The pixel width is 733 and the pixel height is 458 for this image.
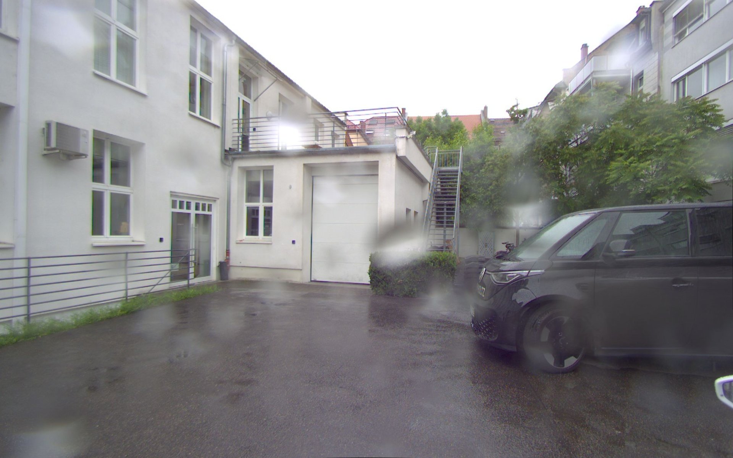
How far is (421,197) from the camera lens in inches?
655

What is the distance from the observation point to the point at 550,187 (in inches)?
594

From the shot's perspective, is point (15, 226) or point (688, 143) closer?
point (15, 226)

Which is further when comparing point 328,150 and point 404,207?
point 404,207

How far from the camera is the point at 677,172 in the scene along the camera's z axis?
12.0 m

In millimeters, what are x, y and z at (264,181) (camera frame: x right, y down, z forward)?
(-4165, -1921, 14946)

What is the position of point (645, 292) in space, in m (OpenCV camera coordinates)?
(3.00, 0.64, 4.09)

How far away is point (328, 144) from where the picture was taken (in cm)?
1169

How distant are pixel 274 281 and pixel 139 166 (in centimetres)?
477

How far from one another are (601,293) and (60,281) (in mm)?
9444

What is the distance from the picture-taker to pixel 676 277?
13.2 ft

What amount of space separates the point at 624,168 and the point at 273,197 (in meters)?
11.7

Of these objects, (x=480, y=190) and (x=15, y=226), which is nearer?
(x=15, y=226)

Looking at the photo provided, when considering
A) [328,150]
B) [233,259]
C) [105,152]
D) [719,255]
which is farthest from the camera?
[233,259]

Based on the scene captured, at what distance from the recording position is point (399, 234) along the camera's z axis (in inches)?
481

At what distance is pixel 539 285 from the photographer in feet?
13.9

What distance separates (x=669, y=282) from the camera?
159 inches

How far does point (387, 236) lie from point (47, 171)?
7.83 meters

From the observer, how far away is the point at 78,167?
7920 millimetres

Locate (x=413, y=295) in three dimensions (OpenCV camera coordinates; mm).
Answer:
(1030, 1429, 8709)

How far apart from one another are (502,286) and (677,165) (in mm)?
11874

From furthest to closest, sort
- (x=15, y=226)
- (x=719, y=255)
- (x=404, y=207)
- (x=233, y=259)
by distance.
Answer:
(x=404, y=207) > (x=233, y=259) > (x=15, y=226) > (x=719, y=255)

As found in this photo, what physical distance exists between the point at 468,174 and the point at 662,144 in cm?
920
